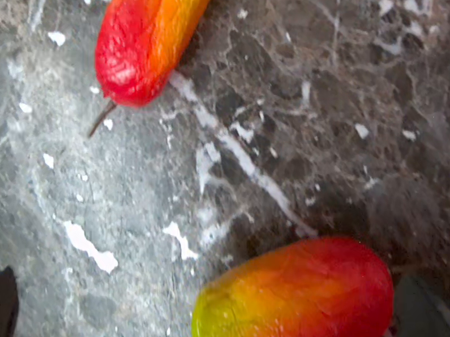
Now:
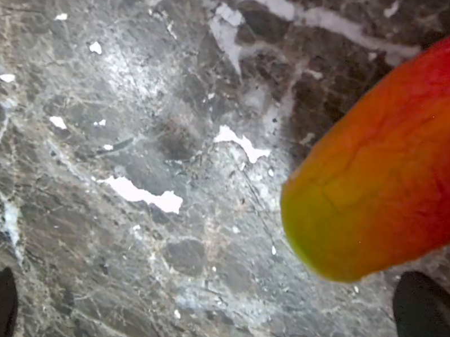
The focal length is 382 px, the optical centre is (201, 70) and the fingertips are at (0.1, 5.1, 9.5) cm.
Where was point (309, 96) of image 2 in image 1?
[239, 230]
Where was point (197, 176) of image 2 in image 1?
[138, 250]
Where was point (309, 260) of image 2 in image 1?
out of view
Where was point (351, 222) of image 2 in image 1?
[240, 334]
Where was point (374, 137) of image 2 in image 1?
[273, 283]
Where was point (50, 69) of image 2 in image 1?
[64, 120]
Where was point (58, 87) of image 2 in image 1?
[63, 136]
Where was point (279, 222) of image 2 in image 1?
[181, 311]
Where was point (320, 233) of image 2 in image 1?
[218, 334]
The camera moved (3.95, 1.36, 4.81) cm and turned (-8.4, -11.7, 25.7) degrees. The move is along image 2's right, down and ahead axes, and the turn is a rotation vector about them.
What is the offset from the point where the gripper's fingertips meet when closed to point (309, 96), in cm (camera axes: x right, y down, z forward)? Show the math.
Match in image 1: (239, 230)
Lens distortion: small, but non-square pixels can throw off triangulation
Depth: about 12.4 cm
Right of the camera = (x - centre x) * depth / focal length = (309 - 201) * 12.4 / 382 = 3.5 cm
Down from the camera = (y - centre y) * depth / focal length = (96 - 70) * 12.4 / 382 = 0.8 cm
Offset = (right, down, depth) - fingertips = (3.5, 0.8, 12.4) - (0.1, 5.1, 9.5) = (3.4, -4.3, 2.9) cm
Between the fingers? no
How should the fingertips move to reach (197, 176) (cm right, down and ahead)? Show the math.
Match in image 1: (138, 250)
Lens distortion: small
With the camera's turn undone = (138, 250) rotated by (8.4, 11.7, -25.7) degrees = (283, 180)
Parallax in x = 283 - 197 = 86 px
Pixels from centre = 283 - 201 = 82 px
Depth = (focal length * move right - pixels from centre * move ahead) / parallax = (382 * 3.95 - 82 * 4.81) / 86 = (1508.9 - 394.42) / 86 = 1114.48 / 86 = 13.0 cm
Right of the camera: about -0.1 cm
Down from the camera: about 3.4 cm
Offset = (right, down, depth) - fingertips = (-0.1, 3.4, 13.0) - (0.1, 5.1, 9.5) = (-0.2, -1.7, 3.5) cm
Between the fingers? no
